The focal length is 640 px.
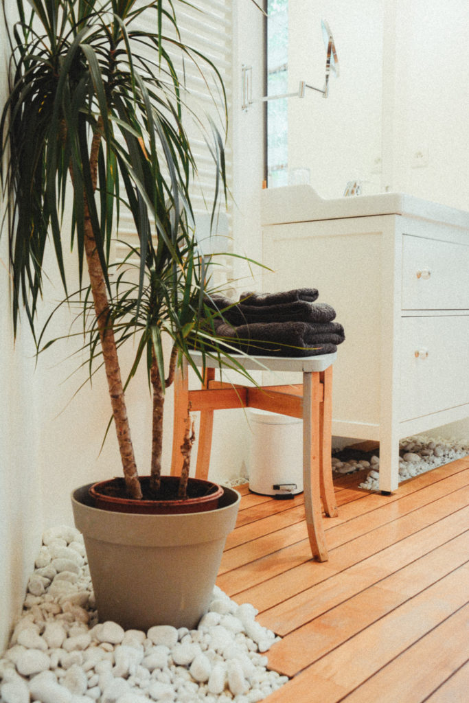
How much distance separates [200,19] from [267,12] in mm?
555

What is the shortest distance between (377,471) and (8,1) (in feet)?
6.19

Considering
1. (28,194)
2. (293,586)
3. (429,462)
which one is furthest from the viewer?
(429,462)

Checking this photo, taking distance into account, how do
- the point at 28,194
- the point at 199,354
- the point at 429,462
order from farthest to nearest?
the point at 429,462 → the point at 199,354 → the point at 28,194

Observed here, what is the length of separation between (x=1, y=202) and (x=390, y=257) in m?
1.31

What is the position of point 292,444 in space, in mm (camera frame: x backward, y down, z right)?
(-2074, 300, 186)

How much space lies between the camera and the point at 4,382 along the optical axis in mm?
1107

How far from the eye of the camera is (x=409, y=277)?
7.00 ft

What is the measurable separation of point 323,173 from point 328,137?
15 cm

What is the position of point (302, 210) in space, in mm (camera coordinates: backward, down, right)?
(-2258, -495, 238)

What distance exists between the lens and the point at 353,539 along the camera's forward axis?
1.73 meters

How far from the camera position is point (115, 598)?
116 cm

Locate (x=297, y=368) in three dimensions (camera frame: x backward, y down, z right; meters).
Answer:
(-1.53, 0.04, 0.15)

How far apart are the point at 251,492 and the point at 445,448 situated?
1108mm

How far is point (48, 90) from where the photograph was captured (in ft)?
3.61

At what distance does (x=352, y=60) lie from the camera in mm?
2791

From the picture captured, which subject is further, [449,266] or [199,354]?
[449,266]

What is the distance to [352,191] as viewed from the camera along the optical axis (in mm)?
2393

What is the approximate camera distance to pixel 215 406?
1.87 m

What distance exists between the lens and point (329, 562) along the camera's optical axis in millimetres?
1572

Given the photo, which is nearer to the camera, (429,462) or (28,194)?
(28,194)

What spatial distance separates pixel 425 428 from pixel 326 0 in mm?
1841

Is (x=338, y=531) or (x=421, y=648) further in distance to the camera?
(x=338, y=531)
